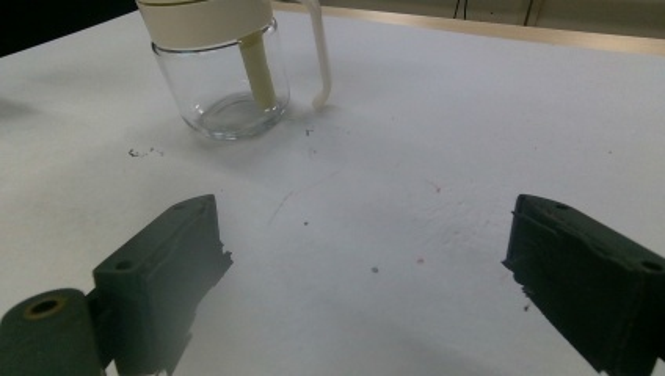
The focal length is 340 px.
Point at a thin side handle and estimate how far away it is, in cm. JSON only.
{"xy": [322, 49], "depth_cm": 23.7}
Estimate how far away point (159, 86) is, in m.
0.33
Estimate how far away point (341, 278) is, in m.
0.16
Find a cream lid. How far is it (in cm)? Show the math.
Pixel: (206, 18)
Edges: (146, 25), (265, 25)
Size in the image = 265 - 146 = 119 px
Physical size ≈ 6.9 cm
Distance = focal length × physical size / size in the image = 340 × 6.9 / 119 = 19.7 cm
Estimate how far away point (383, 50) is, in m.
0.35
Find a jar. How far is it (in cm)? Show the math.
Pixel: (221, 77)
Edges: (163, 74), (279, 53)
Size in the image = √((279 - 163)² + (74 - 53)²) = 118 px
Physical size ≈ 7.8 cm
Distance = focal length × physical size / size in the image = 340 × 7.8 / 118 = 22.5 cm
